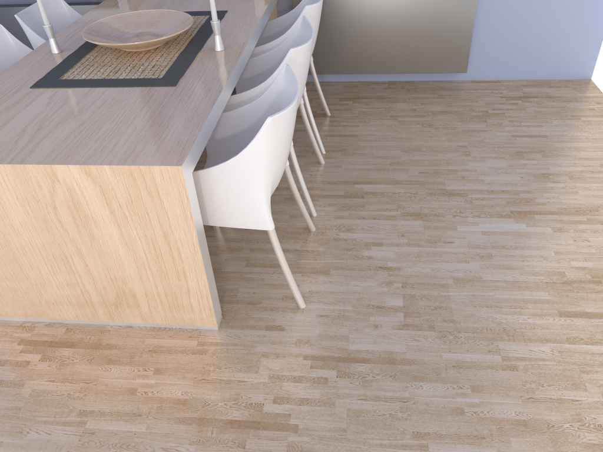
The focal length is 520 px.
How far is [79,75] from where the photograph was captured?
2130 mm

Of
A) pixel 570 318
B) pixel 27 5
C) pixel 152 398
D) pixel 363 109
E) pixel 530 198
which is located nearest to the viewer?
pixel 152 398

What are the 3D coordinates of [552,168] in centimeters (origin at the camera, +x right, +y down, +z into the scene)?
(130, -30, 271)

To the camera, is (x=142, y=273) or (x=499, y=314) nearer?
(x=142, y=273)

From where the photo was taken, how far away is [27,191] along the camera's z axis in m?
1.64

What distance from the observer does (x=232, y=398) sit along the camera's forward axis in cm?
172

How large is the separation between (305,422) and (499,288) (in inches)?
37.2

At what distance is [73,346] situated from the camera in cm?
193

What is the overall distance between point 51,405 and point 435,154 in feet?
7.16

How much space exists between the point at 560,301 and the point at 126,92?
183 centimetres

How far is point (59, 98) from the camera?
6.43 feet

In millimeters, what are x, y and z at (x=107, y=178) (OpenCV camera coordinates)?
(-585, -145, 1576)

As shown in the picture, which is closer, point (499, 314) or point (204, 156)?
point (499, 314)

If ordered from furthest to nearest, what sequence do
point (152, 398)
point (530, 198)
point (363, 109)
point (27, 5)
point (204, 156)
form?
point (27, 5), point (363, 109), point (204, 156), point (530, 198), point (152, 398)

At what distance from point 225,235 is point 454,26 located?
2.11 metres

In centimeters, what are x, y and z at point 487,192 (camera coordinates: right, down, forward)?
(92, -16, 257)

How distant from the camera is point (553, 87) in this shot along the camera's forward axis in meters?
3.48

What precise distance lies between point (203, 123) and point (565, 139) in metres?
2.18

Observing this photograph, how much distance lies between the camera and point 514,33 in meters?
3.43

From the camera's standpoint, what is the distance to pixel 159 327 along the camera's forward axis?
199 centimetres

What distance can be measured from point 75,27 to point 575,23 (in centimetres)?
300

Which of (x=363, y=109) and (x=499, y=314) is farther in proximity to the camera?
(x=363, y=109)

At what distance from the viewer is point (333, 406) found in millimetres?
1682
